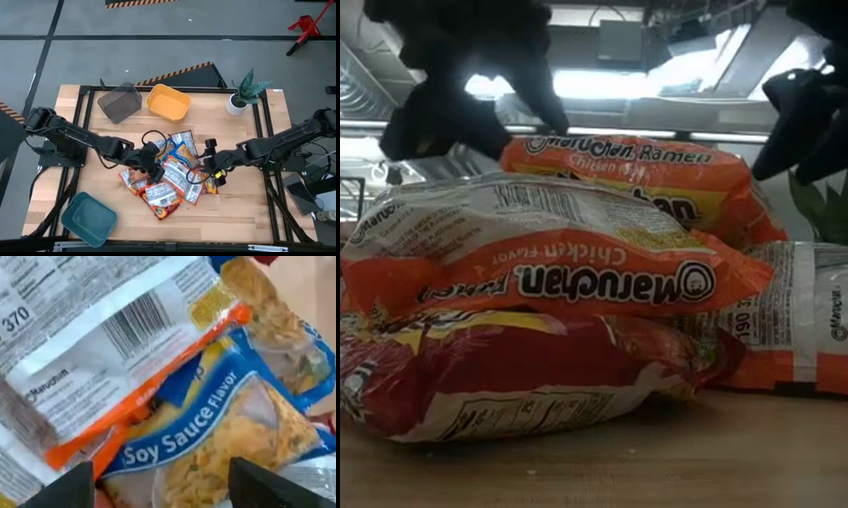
<question>Which direction and how far sideways to align the fingertips with the blue Soy Sauce packet at <207, 445>, in millimetres? Roughly is fine.</question>
<answer>I'd say 34 millimeters right.</answer>
<question>Please estimate how far the blue Soy Sauce packet at <207, 445> lies ahead of the gripper tips along its pointing axis. [millimetres] Roughly is fine.</question>
<answer>67 millimeters ahead.</answer>
